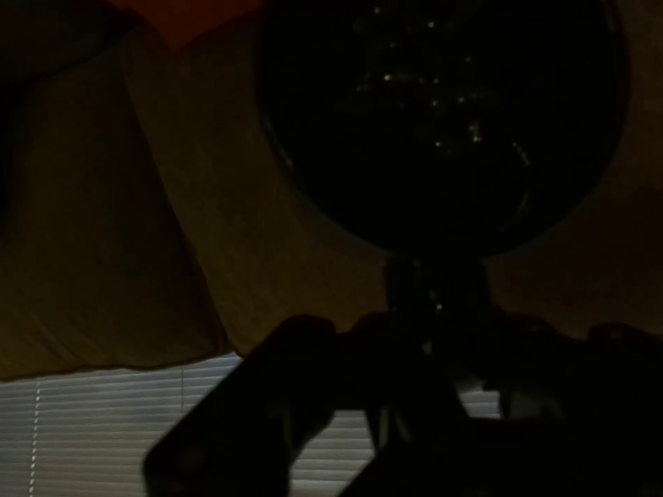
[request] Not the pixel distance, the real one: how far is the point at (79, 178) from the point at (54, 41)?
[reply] 183 millimeters
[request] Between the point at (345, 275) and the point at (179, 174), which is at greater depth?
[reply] The point at (179, 174)
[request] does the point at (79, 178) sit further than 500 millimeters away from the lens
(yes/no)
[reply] Yes
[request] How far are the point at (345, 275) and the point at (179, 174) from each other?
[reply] 264 millimeters
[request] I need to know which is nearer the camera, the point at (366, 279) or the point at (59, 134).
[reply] The point at (366, 279)
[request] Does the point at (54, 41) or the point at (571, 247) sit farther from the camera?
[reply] The point at (54, 41)
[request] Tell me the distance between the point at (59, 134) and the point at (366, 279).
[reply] 504 millimeters
